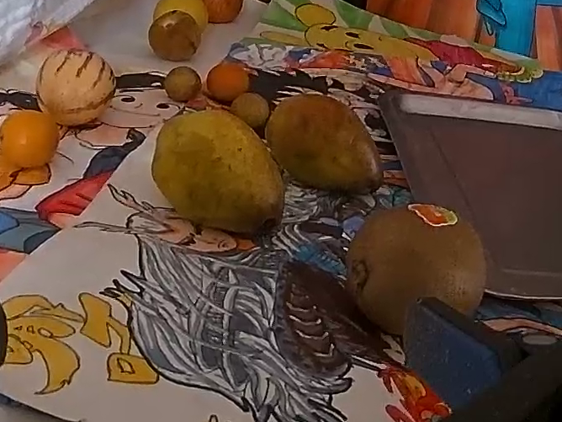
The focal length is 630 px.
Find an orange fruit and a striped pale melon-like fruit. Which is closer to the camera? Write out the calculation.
Orange fruit: pixel (29, 134), depth ≈ 33.4 cm
Striped pale melon-like fruit: pixel (76, 85), depth ≈ 38.6 cm
Compare the depths: 33.4 < 38.6
Closer to the camera: orange fruit
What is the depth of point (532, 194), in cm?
38.4
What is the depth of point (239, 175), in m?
0.287
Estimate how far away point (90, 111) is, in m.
0.394
